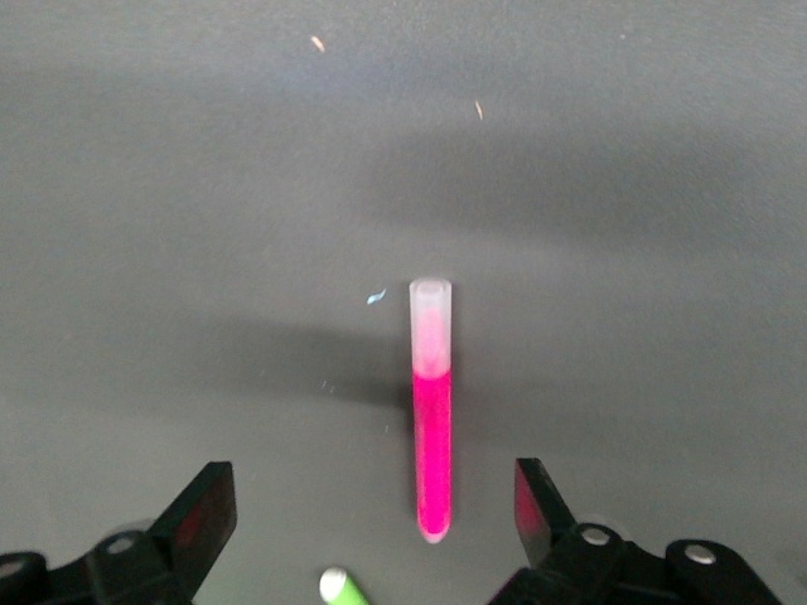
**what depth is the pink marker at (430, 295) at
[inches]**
Around 7.1 inches

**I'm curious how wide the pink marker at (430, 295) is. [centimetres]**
Around 1.5 centimetres

